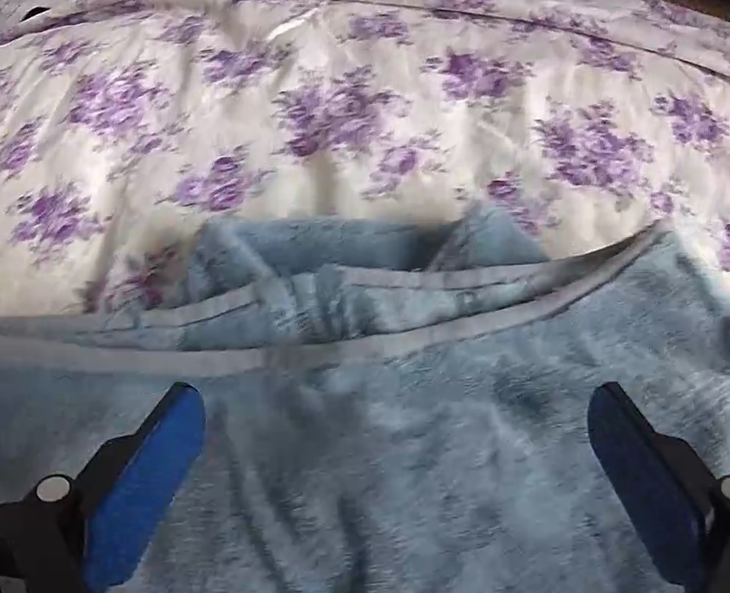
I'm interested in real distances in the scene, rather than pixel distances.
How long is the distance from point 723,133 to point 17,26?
68.8 cm

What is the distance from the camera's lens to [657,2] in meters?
0.330

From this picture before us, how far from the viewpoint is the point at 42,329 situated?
155 mm

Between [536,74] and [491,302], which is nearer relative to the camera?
[491,302]

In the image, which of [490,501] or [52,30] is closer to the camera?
[490,501]

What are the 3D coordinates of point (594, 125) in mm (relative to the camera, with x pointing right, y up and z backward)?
(146, 107, -268)

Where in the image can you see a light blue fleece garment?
[402,448]

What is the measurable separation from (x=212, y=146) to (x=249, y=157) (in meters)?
0.027

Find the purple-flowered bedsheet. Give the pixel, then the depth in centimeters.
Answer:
[324,110], 27.6 centimeters

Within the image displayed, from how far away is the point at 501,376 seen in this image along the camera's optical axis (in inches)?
6.43

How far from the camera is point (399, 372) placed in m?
0.164

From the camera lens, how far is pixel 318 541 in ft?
0.447

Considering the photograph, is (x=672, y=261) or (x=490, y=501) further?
(x=672, y=261)

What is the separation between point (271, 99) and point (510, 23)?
0.180 m

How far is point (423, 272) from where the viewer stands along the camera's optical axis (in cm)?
19.0

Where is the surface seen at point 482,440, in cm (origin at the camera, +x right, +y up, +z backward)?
(3.8, -4.7, -15.0)

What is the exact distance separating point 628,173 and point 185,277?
253 millimetres

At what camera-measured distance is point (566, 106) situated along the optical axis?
27.2cm

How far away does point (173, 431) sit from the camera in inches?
3.94
